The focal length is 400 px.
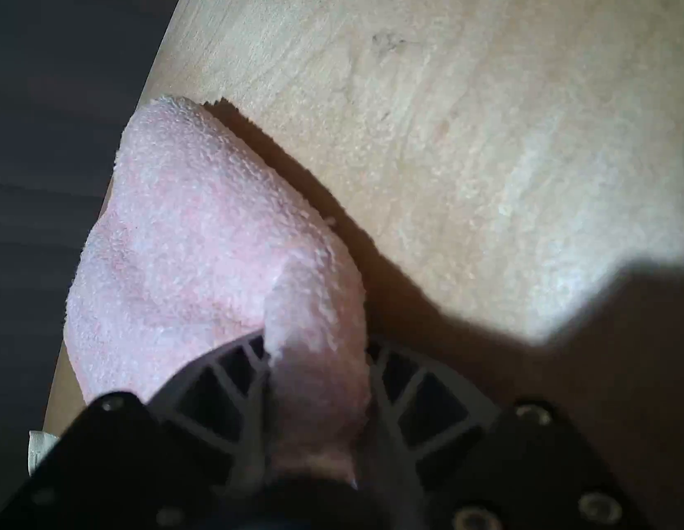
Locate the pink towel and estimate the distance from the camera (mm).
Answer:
[202, 247], 121 mm

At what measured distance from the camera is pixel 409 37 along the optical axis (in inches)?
4.05

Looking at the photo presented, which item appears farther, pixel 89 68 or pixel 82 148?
pixel 82 148

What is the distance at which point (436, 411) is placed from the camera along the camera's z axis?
0.08m

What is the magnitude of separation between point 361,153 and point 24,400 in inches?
70.75

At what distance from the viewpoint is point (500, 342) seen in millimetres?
86

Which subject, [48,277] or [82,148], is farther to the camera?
[48,277]

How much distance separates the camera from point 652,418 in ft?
0.22

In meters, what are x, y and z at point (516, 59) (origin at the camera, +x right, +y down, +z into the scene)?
(0.039, -0.045, 0.083)

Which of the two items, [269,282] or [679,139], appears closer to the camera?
[679,139]

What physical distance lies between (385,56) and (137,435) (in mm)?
110

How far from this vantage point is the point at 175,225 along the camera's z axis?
0.427ft

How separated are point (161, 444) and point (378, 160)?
3.34 inches

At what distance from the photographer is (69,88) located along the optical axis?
0.69m

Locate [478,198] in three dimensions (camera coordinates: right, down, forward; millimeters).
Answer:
(31, -15, 89)

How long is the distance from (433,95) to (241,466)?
0.09 meters

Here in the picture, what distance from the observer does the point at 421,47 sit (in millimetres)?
100

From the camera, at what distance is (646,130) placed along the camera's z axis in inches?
2.59
